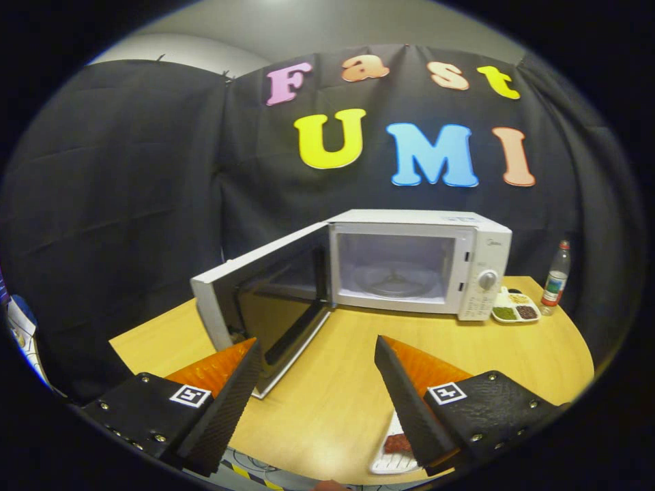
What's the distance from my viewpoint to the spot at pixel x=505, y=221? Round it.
0.66 meters
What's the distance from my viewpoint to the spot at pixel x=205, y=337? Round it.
0.42 meters
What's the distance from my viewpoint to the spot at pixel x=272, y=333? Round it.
0.28 meters
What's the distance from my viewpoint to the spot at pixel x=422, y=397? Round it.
0.07 meters
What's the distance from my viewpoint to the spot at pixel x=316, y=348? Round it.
0.38 meters
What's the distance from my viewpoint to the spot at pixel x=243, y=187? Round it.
1.02 meters
